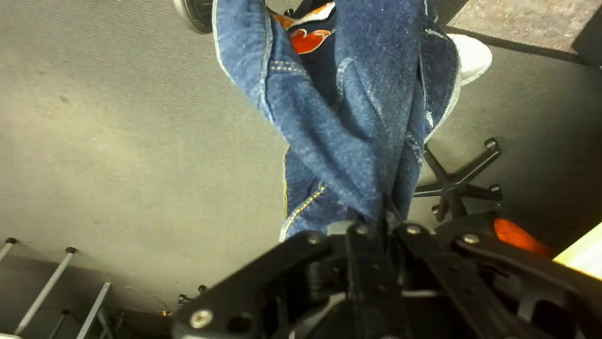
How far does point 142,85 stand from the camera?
1.76 metres

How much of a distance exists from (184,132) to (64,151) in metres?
0.83

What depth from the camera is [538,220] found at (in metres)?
2.14

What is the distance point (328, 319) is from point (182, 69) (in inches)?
69.93

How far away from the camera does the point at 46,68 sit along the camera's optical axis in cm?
174.6

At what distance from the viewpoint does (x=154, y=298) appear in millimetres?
3455

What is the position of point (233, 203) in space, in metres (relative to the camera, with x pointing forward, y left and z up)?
(2.357, 0.467, -0.226)

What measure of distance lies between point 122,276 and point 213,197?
1.59 meters

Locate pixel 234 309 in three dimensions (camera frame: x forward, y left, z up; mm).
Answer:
(88, 17, -35)

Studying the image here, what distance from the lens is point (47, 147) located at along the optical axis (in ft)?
6.99

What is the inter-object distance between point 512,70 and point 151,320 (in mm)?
4121

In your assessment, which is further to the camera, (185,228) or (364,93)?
(185,228)

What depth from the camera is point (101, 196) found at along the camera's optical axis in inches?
95.39

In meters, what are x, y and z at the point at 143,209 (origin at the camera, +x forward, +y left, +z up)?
(2.485, 1.142, -0.285)

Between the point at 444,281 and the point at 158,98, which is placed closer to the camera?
the point at 444,281

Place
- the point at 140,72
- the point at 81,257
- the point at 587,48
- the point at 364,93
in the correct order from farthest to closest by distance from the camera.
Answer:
the point at 81,257 → the point at 140,72 → the point at 587,48 → the point at 364,93

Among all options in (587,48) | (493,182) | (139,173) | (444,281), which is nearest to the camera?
(444,281)

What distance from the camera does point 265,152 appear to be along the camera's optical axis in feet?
6.61

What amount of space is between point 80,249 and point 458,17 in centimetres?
322.8

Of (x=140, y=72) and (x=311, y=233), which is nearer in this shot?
(x=311, y=233)

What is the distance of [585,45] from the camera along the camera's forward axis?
1.32 meters

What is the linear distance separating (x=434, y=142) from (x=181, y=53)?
1.35 metres

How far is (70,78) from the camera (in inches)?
69.83
